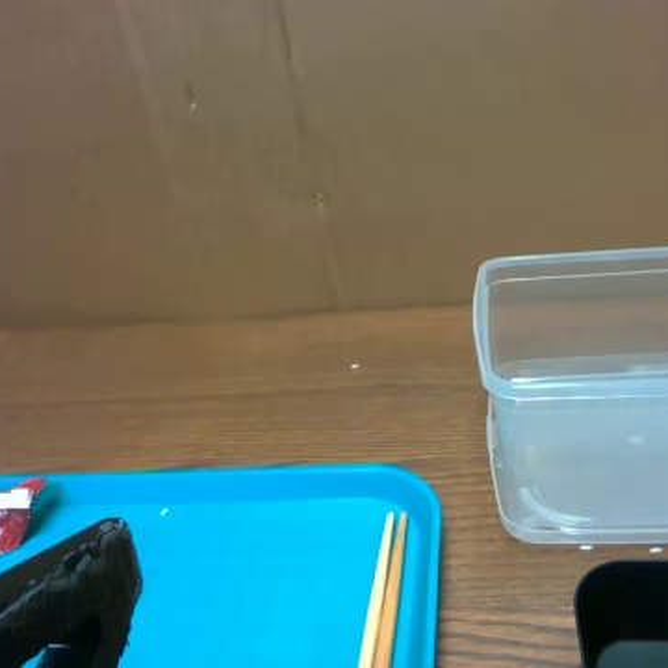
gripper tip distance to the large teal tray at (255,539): 0.295 metres
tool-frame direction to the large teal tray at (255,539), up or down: down
